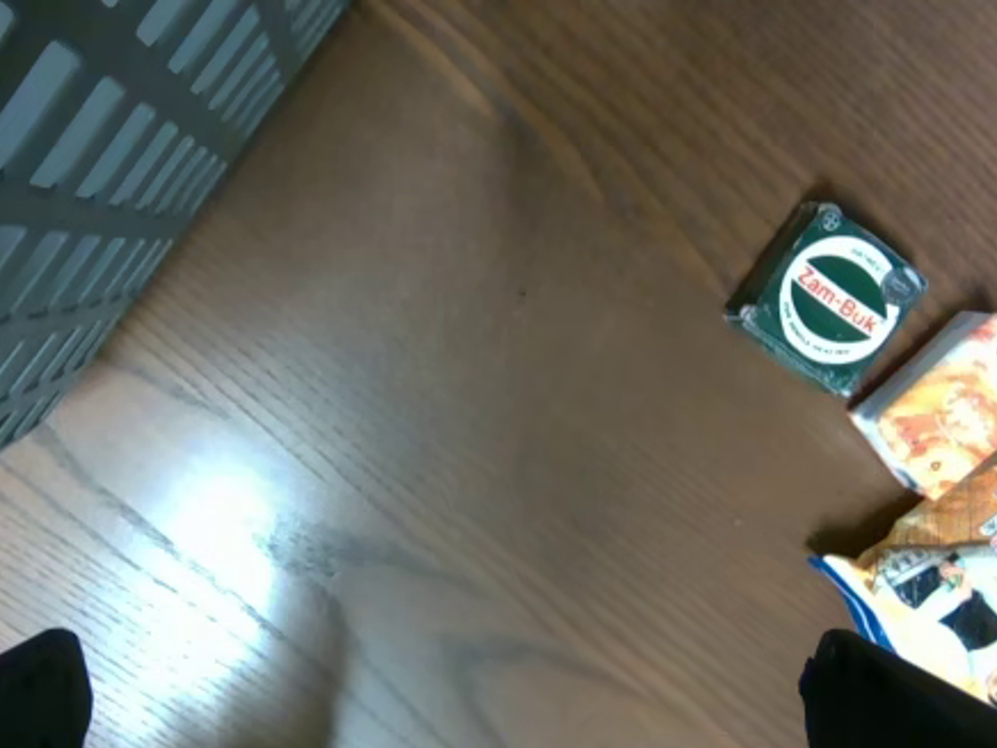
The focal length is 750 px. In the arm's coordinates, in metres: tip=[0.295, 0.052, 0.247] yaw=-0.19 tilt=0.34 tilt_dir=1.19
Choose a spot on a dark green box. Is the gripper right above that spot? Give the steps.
Dark green box: at (824, 300)
Spot straight below the gripper: (400, 418)
Offset right in the image: about 0.186 m
Offset up in the image: about 0.056 m
Image right, in the arm's axes = (cos(yaw), sin(yaw)) = (cos(-0.19), sin(-0.19)) = (0.982, -0.189)
Image up, in the arm's axes = (-sin(yaw), cos(yaw)) = (0.189, 0.982)
Move = offset right * image right + offset up * image up = 0.186 * (0.982, -0.189) + 0.056 * (0.189, 0.982) = (0.193, 0.020) m
Target = tip + move = (0.295, 0.052) + (0.193, 0.020) = (0.488, 0.072) m
Distance to move = sqrt(0.193^2 + 0.020^2) = 0.194 m
Lined up (within 0.02 m)? 0.194 >= 0.02, so no
